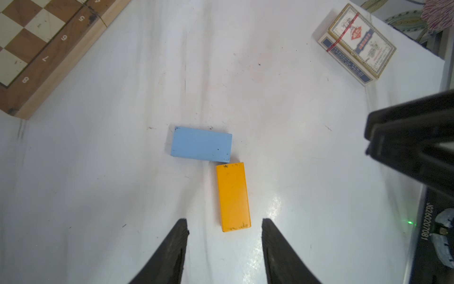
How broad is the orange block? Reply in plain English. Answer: In reality, the orange block is 2.9 cm wide.
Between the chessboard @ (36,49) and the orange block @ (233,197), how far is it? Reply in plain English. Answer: Going straight from the orange block to the chessboard covers 23.1 cm.
